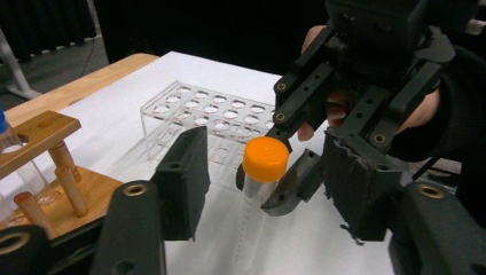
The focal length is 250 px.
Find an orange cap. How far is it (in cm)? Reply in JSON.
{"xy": [265, 157], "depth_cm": 11.1}
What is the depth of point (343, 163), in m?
0.084
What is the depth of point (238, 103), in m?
0.299
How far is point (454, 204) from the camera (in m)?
0.060
